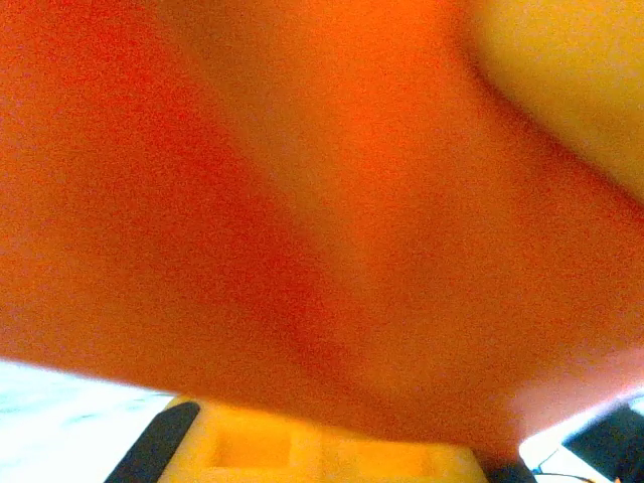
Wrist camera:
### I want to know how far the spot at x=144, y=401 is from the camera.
Maybe 11.8 centimetres.

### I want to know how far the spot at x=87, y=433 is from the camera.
Maybe 11.1 centimetres.

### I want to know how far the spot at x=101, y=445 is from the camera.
Maybe 11.5 centimetres.

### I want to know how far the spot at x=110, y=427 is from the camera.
Maybe 11.4 centimetres.

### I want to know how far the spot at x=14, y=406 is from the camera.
Maybe 9.7 centimetres.

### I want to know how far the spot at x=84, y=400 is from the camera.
Maybe 10.7 centimetres.

